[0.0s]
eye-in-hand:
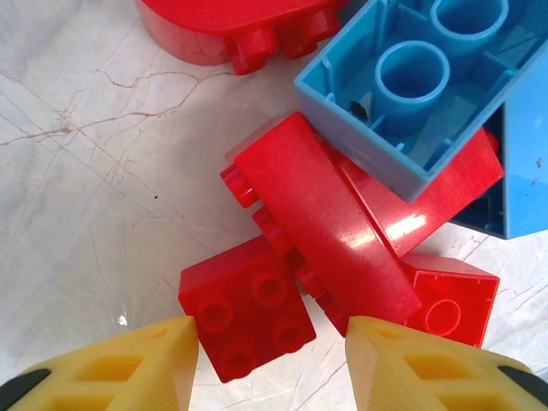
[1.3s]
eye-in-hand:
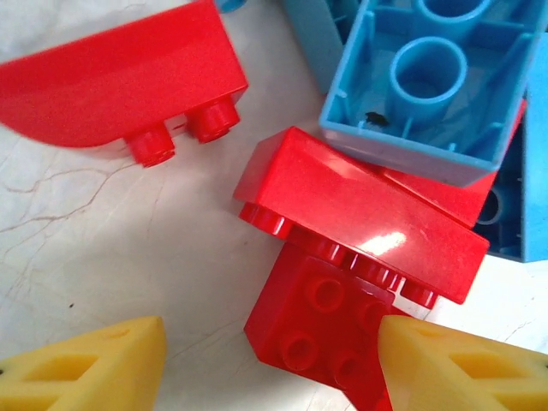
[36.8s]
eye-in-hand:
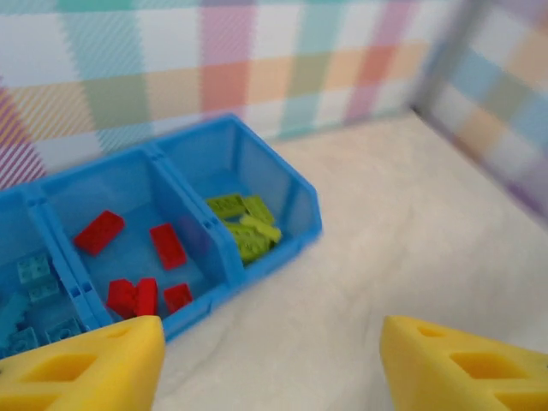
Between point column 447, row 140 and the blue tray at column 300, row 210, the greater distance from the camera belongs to point column 447, row 140.
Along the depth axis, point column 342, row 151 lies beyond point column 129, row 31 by 25.8 centimetres.
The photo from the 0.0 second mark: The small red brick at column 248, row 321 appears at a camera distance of 9.3 centimetres.
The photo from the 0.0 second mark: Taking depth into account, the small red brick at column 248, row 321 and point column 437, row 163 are 6.2 centimetres apart.
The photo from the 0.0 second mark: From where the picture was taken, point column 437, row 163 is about 6.0 centimetres away.
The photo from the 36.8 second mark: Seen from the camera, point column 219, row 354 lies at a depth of 41.6 centimetres.
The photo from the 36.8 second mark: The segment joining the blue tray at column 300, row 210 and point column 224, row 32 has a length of 29.8 centimetres.
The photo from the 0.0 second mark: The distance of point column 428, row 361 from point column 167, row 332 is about 5.8 centimetres.
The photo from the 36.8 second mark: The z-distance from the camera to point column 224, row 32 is 51.8 centimetres.
